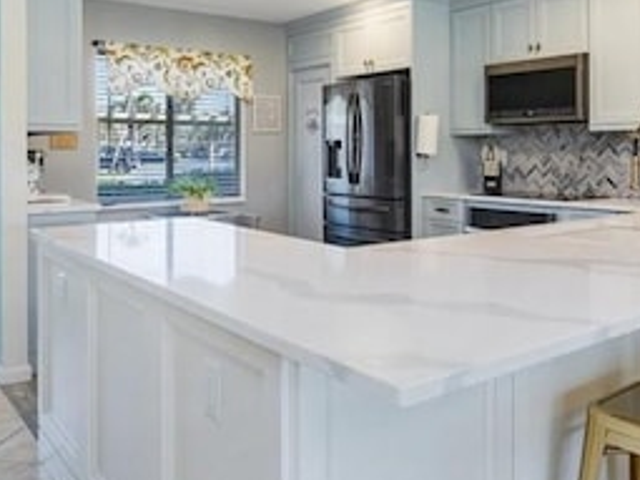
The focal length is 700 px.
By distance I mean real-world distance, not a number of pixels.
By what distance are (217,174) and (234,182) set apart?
0.57ft

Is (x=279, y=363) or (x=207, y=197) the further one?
(x=207, y=197)

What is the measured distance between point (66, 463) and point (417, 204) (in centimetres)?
315

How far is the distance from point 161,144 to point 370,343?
16.1 ft

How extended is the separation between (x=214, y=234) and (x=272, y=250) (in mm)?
431

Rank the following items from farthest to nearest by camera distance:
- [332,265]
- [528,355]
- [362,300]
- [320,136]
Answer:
[320,136] > [332,265] > [362,300] > [528,355]

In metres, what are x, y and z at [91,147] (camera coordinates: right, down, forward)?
(-1.78, -0.74, 5.39)

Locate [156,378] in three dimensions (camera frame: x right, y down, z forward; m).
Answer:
(-0.41, 0.33, 1.80)

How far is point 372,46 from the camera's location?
17.4 feet

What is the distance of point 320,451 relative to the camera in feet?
4.37

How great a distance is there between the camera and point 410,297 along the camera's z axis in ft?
4.94

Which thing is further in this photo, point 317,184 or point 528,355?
point 317,184

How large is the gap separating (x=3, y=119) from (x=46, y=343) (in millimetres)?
1386

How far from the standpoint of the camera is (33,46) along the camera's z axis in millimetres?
3702

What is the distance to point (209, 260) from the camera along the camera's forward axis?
6.53ft

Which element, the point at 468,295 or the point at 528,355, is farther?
the point at 468,295

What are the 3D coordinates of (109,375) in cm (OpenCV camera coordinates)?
(-62, 39, 213)

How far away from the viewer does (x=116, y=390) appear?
2.08 metres

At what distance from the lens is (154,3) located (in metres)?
5.43

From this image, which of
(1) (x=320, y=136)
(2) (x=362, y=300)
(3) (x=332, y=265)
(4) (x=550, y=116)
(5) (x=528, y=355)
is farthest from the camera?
(1) (x=320, y=136)

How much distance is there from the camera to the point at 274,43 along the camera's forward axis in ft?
20.3

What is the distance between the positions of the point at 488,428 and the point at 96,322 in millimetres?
1215

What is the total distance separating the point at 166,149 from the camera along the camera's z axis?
19.1ft
